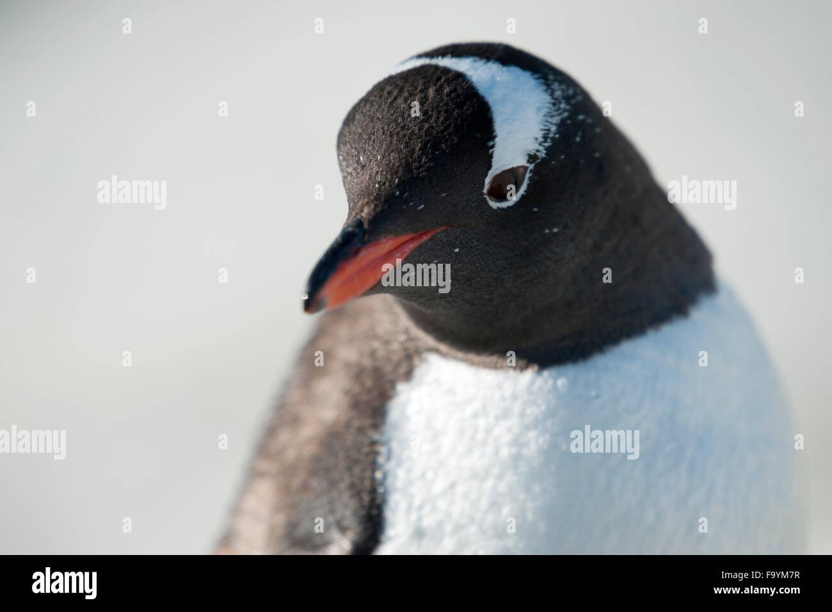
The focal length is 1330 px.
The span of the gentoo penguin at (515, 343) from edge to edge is 23.8 cm.
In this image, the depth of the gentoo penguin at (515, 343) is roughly 56.1 cm.
